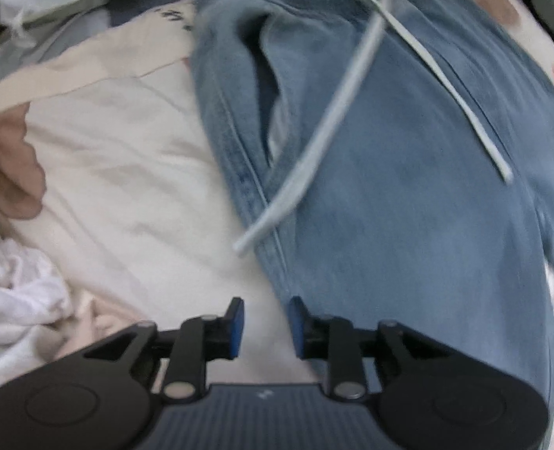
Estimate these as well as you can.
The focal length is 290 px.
Input: Depth to the point at (232, 443), please. Roughly is fine. Tell me briefly.
Output: 4 cm from the camera.
Input: Compute the depth of the point at (186, 85) in camera coordinates. Roughly is fine. Tell me briefly.
Output: Depth: 18 cm.
Input: What depth does the camera see the point at (495, 222) at? Roughly is fine. Tell me briefly.
Output: Roughly 18 cm.
Input: How far back from the lens is the point at (112, 316)? Roughly is fine. Tell me briefly.
Output: About 14 cm from the camera.
